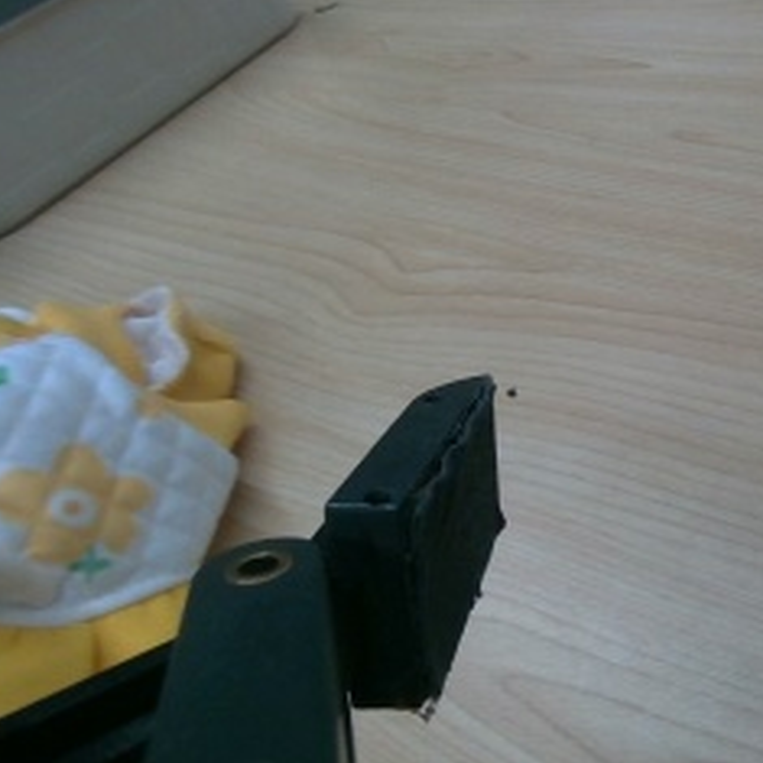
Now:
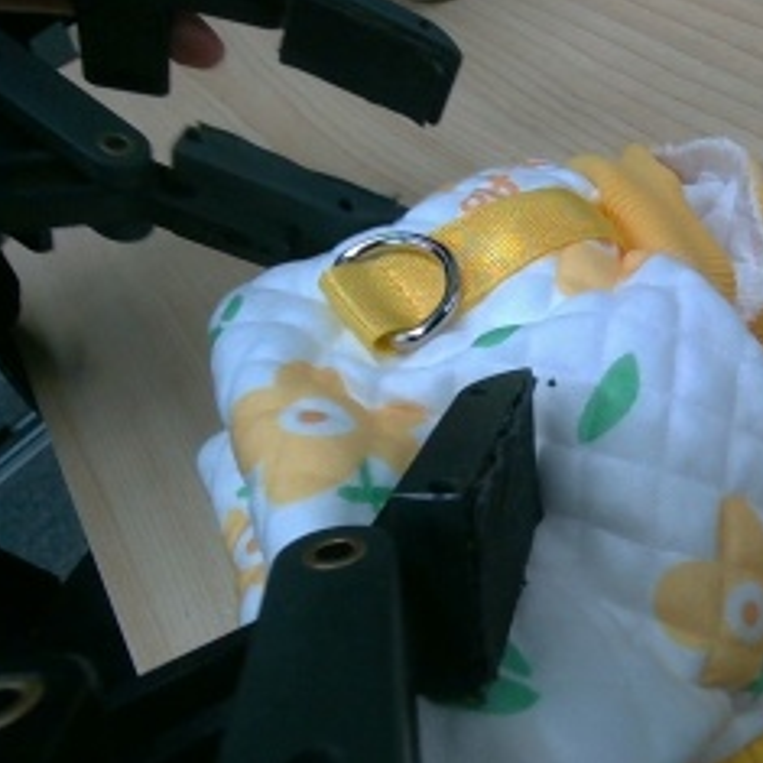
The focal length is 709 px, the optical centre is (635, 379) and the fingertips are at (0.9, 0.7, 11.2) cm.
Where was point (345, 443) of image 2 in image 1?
out of view
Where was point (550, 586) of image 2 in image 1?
out of view
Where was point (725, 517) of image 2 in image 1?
[68, 453]
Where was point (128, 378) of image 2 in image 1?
out of view
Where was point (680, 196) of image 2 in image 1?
[118, 321]
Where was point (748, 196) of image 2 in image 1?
[166, 316]
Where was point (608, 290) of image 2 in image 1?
out of view
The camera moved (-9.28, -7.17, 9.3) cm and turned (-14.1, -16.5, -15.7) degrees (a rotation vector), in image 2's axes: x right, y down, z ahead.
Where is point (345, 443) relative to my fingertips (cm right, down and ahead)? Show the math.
In image 1: out of view, so can't triangulate
Depth by eye ≈ 8.2 cm
Right of the camera = (x - centre x) × depth / focal length = (345 - 635) × 8.2 / 709 = -3.4 cm
Down from the camera = (y - centre y) × depth / focal length = (443 - 379) × 8.2 / 709 = 0.7 cm
From the fingertips = (right, down, depth) - fingertips = (-3.4, 0.7, 8.2) - (0.9, 0.7, 11.2) = (-4.3, 0.0, -3.0) cm
Would the fingertips close on that exact spot? maybe
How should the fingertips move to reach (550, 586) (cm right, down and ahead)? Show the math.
In image 1: out of view, so can't triangulate
Depth by eye ≈ 8.3 cm
Right of the camera = (x - centre x) × depth / focal length = (550 - 635) × 8.3 / 709 = -1.0 cm
Down from the camera = (y - centre y) × depth / focal length = (586 - 379) × 8.3 / 709 = 2.4 cm
From the fingertips = (right, down, depth) - fingertips = (-1.0, 2.4, 8.3) - (0.9, 0.7, 11.2) = (-1.9, 1.7, -2.9) cm
Would the fingertips close on that exact spot? maybe
